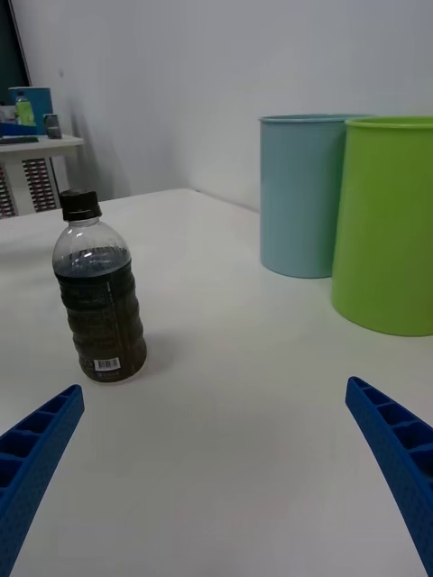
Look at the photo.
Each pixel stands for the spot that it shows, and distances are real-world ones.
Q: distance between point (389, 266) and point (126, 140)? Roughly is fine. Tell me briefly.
My estimate is 133 cm.
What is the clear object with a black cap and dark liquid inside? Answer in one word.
Bottle
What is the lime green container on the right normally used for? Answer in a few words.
Holding trash or other items
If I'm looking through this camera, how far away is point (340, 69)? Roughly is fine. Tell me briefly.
The camera is 57 cm from point (340, 69).
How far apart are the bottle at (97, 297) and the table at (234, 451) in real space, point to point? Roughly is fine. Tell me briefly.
Looks like 17 cm.
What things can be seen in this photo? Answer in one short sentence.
A bottle of dark liquid, a light blue bin and a green bin stand on a white table, with another table holding some items in the background and blue gripper fingers at the edges.
